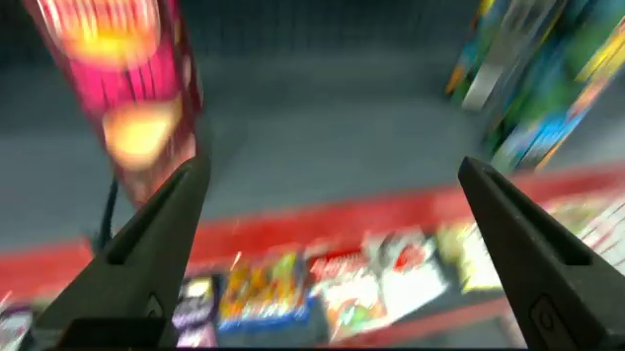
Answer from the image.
**how far pixel (134, 144) from the green can at (540, 77)
Measure in cm. Return JSON.**
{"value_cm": 34}

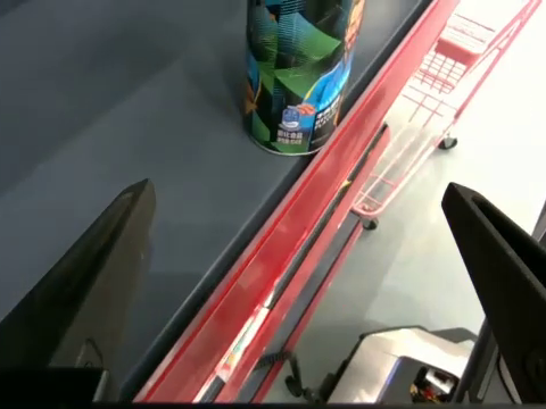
**how far pixel (428, 276) from pixel (105, 142)
Measure in cm. Return JSON.**
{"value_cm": 121}

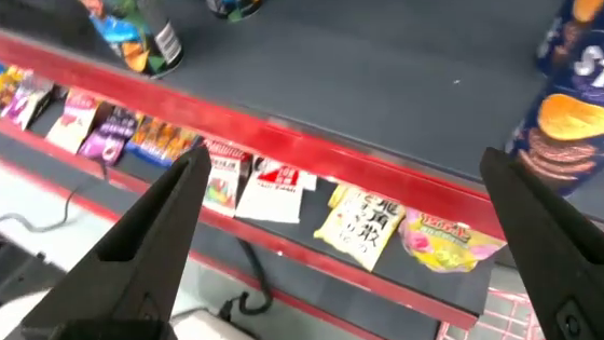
**how far pixel (5, 15) from the blue chip can at (592, 84)
Measure in cm. Return JSON.**
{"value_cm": 66}

